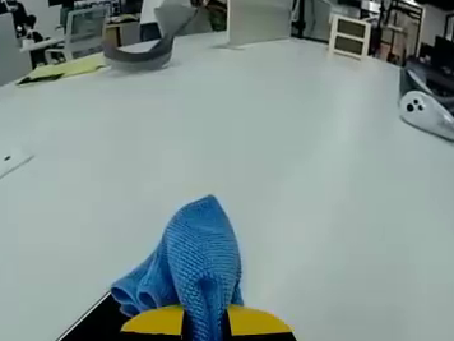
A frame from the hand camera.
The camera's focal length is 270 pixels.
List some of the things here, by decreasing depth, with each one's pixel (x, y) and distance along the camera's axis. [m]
- gray office chair: [84, 27], 1.964 m
- yellow paper: [87, 64], 0.677 m
- gray curved object: [156, 58], 0.556 m

